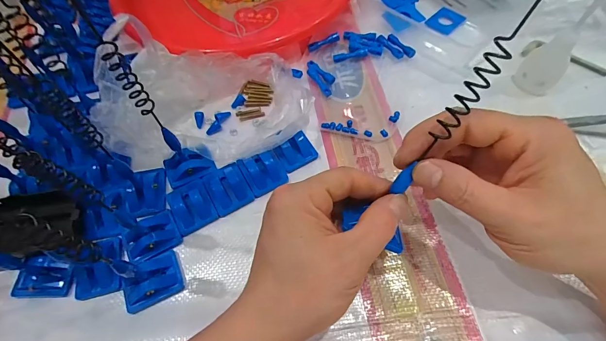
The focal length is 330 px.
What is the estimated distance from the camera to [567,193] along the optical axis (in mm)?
165

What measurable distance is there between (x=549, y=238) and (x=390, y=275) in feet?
0.367

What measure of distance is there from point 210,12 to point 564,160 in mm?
405

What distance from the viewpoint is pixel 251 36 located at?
1.301 feet

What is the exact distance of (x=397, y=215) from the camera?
0.203 meters

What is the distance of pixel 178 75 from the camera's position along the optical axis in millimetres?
311

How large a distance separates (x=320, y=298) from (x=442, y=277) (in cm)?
12.4

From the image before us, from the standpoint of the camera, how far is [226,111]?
0.345 metres

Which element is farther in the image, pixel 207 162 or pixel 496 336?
pixel 207 162

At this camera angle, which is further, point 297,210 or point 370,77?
point 370,77

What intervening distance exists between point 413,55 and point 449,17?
0.245 ft

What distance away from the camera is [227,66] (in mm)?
335

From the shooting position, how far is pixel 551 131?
17.8 cm

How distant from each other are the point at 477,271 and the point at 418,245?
0.045m

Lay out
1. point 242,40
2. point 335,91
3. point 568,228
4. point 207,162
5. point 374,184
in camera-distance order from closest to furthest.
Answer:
1. point 568,228
2. point 374,184
3. point 207,162
4. point 335,91
5. point 242,40

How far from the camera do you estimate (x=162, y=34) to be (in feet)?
1.295

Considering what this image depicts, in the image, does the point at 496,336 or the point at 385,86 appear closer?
the point at 496,336

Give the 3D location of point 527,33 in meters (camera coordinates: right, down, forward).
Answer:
(0.253, -0.155, 0.373)

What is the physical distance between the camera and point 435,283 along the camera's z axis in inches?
9.74

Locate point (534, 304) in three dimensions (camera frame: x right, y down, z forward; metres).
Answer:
(0.166, 0.096, 0.236)

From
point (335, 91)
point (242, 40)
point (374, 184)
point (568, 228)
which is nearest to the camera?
point (568, 228)

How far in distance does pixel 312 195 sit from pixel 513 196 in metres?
0.107

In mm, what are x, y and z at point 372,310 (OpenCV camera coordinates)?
(51, 102, 242)
